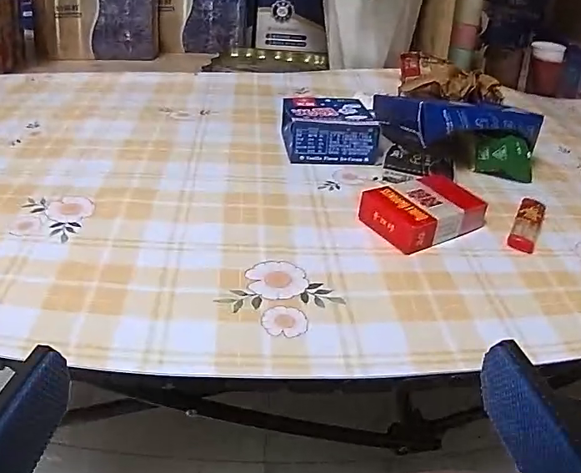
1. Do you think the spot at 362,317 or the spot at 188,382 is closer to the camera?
spot at 188,382
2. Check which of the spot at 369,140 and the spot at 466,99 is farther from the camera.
spot at 466,99
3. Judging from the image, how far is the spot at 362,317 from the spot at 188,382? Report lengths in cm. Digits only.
10.8
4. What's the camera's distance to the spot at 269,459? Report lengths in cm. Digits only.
73.9
